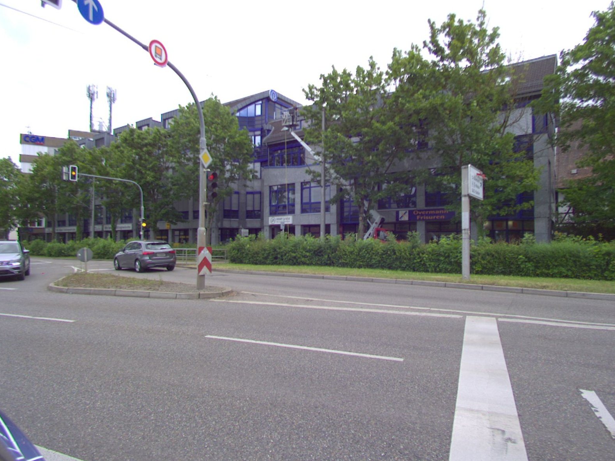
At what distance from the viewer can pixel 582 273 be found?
45.9 feet

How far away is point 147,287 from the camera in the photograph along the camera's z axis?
11.4 metres

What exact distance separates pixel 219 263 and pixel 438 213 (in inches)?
615

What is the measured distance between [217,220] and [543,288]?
35.3 meters

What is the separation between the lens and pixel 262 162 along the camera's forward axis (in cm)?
4245

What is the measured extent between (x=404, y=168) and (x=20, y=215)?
5852 cm

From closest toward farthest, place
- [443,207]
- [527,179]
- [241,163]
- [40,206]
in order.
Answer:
[527,179] → [443,207] → [241,163] → [40,206]

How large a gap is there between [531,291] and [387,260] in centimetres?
855

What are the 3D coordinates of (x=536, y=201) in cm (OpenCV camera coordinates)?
(1490, -185, 2526)

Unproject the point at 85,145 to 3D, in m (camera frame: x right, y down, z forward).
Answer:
(-34.01, -12.69, 60.45)

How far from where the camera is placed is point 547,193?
23.7m

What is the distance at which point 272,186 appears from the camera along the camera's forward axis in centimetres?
3674

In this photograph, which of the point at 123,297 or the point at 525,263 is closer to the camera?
the point at 123,297

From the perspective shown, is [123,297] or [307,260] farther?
[307,260]

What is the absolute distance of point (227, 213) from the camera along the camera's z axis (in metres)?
42.1

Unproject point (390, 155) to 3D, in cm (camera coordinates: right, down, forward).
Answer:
(638, -557, 2984)

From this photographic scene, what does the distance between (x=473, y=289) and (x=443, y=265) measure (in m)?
6.33

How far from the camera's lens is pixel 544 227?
23744mm

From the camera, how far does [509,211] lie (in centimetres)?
2159

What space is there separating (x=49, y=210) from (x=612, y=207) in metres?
60.8

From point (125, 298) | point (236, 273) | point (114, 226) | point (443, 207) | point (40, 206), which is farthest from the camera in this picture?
point (40, 206)

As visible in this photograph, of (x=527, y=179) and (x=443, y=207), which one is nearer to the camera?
(x=527, y=179)

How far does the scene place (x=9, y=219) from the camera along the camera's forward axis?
6406 cm
